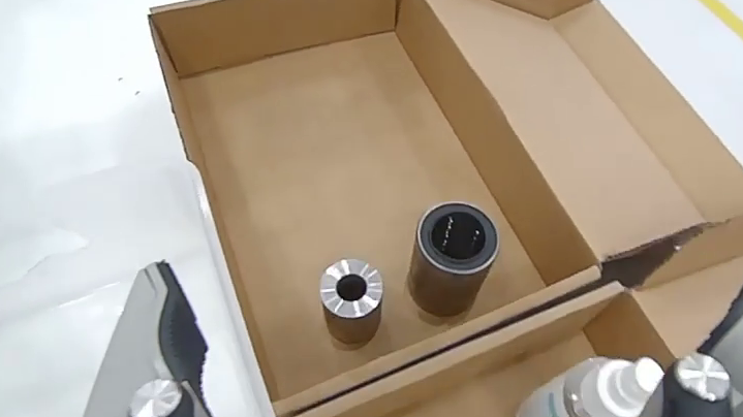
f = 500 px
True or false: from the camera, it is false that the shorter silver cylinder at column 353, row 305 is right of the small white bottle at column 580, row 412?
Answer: true
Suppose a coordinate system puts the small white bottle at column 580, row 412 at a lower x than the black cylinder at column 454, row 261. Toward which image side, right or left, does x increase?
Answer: left
